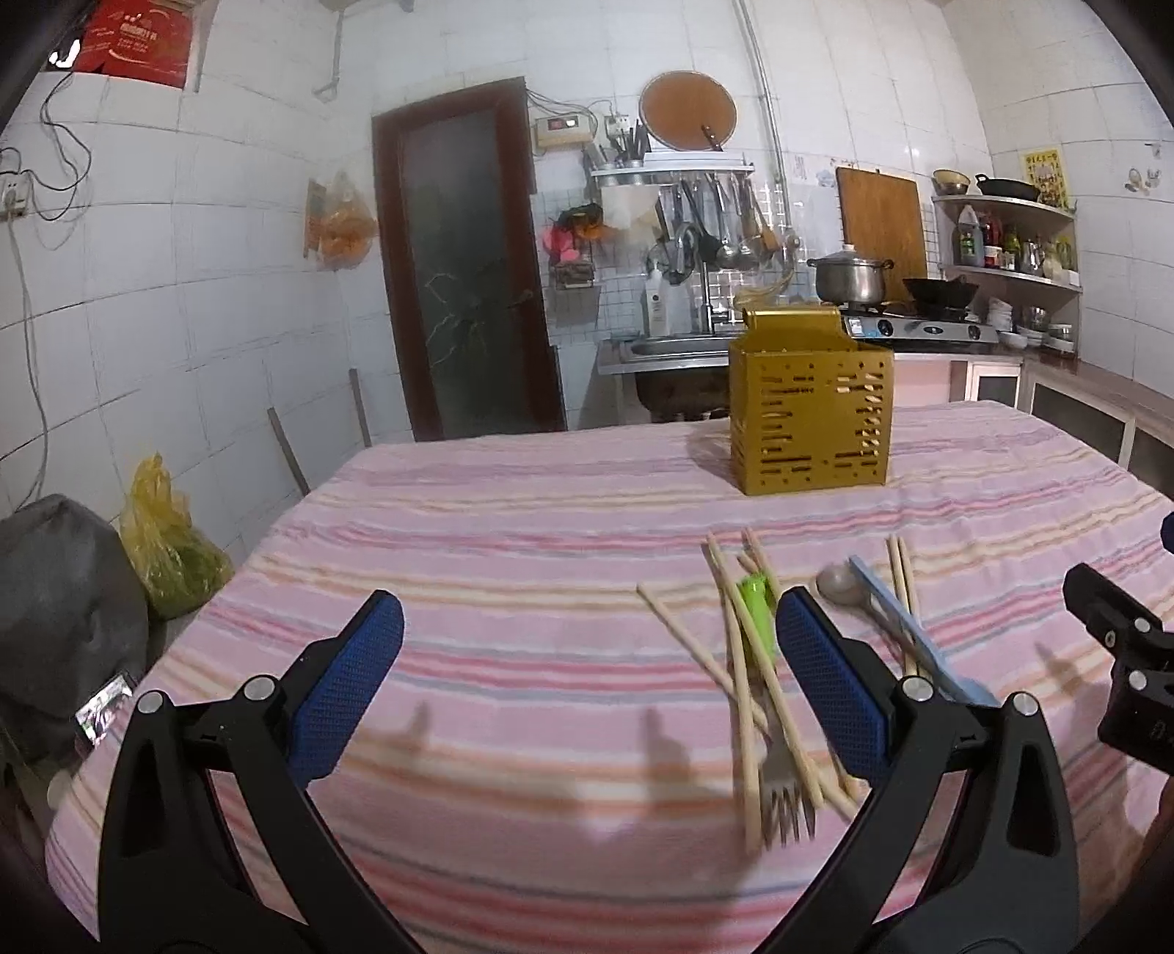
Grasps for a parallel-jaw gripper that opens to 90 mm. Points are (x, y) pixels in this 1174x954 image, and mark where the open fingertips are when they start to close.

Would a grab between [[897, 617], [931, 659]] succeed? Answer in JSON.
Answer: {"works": false, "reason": "too_narrow"}

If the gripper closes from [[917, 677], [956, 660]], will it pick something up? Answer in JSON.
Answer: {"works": false, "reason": "slips"}

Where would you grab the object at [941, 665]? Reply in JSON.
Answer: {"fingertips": [[893, 643], [930, 628]]}

